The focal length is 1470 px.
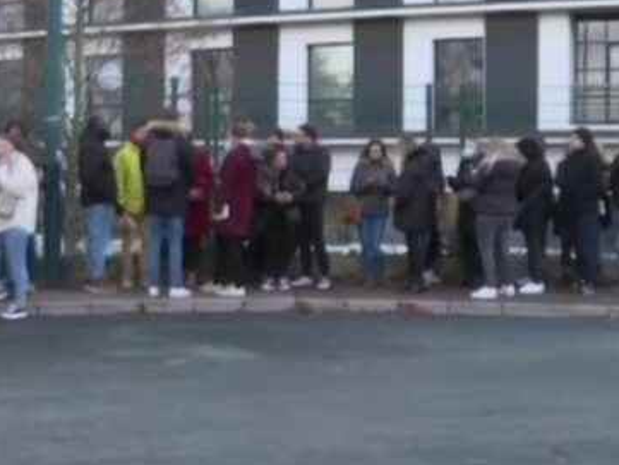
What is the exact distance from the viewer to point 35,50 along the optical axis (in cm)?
2872

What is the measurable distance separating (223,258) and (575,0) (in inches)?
980

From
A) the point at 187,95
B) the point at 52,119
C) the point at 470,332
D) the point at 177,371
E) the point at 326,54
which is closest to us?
the point at 177,371

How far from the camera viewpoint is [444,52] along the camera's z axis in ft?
131

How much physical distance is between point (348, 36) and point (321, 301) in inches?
1038

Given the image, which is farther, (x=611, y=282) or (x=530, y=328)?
(x=611, y=282)

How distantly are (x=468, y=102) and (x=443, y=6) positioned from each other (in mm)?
20700

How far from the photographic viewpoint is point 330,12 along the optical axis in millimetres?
40385

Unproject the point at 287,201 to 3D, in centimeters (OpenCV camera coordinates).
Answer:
(-24, -33, 1564)

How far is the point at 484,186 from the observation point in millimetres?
15349

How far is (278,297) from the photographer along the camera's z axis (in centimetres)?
1509

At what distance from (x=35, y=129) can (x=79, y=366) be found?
31.7 ft

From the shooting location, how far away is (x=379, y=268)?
16.6 meters

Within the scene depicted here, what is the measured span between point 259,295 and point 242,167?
1.35 m

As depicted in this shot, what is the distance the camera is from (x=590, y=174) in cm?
1585

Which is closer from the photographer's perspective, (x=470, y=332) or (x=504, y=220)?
(x=470, y=332)

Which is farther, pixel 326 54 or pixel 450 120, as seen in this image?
pixel 326 54

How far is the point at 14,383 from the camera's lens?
366 inches

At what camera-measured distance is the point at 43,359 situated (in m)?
10.5

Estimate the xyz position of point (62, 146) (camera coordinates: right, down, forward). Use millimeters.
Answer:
(-2697, -937, 15986)

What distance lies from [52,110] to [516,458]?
9.19 meters

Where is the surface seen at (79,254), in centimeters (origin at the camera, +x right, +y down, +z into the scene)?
(-262, 26, 1674)

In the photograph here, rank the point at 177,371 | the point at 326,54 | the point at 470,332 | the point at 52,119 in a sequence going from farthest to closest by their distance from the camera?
1. the point at 326,54
2. the point at 52,119
3. the point at 470,332
4. the point at 177,371
